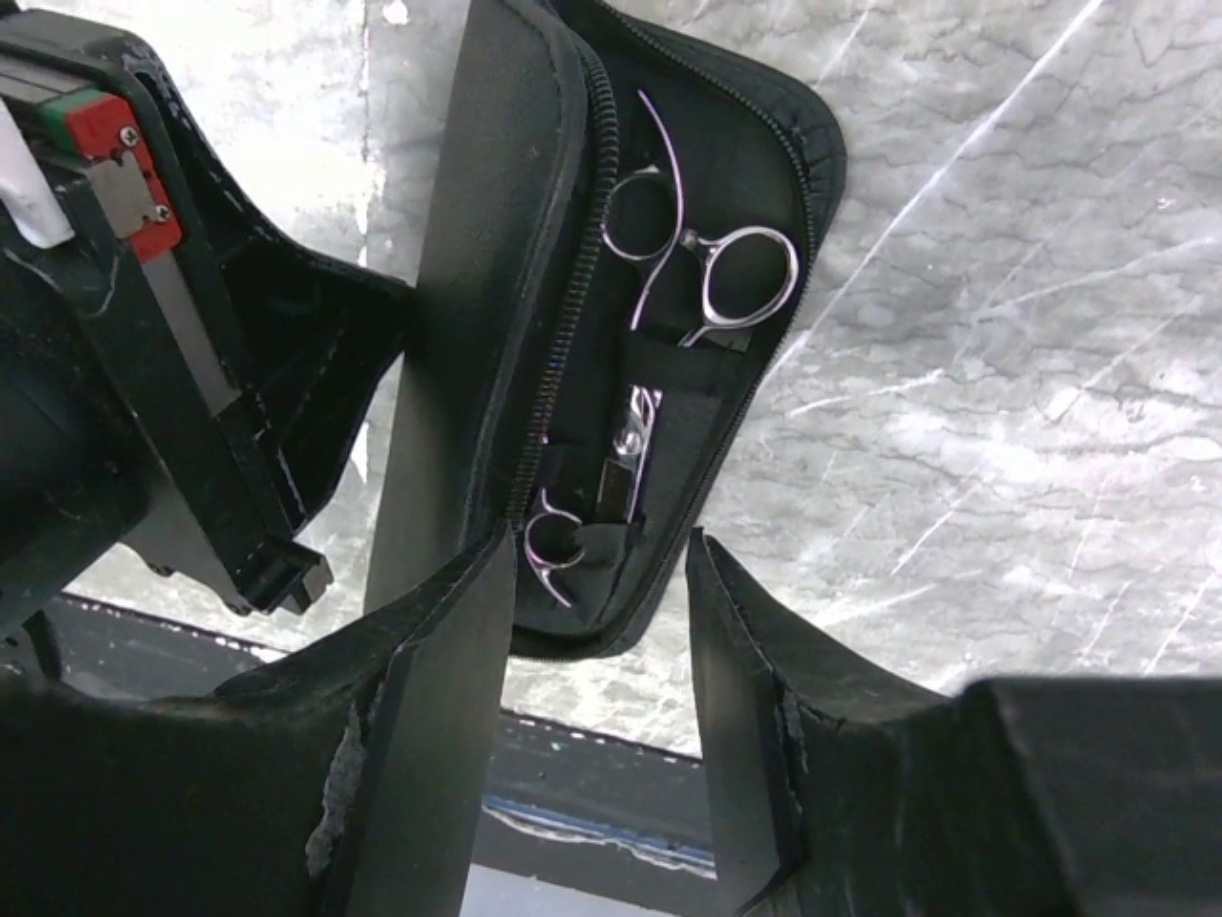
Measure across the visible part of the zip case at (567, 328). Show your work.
Physical size ≈ 10.1 cm
Endpoints: (421, 299), (767, 369)
Size in the image = √((767 - 421)² + (369 - 299)²) = 353 px
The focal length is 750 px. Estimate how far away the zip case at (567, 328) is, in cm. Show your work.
Distance from the camera = focal length × physical size / size in the image = 750 × 10.1 / 353 = 21.5 cm
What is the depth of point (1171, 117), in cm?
17.8
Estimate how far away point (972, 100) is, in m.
0.18
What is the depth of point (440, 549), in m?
0.18
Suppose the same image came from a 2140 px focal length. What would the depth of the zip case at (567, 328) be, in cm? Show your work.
Distance from the camera = focal length × physical size / size in the image = 2140 × 10.1 / 353 = 61.2 cm
